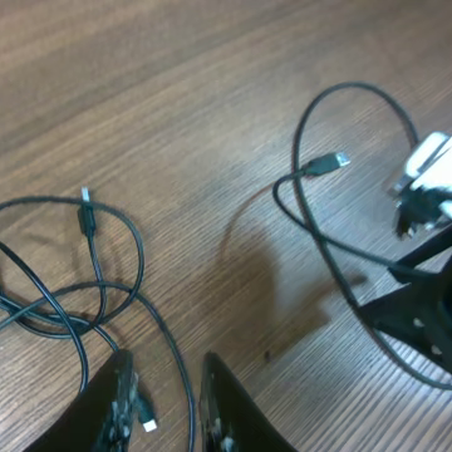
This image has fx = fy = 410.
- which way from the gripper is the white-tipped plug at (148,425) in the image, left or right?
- Left.
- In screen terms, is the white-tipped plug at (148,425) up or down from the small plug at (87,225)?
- Down.
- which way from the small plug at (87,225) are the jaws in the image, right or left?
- Right.
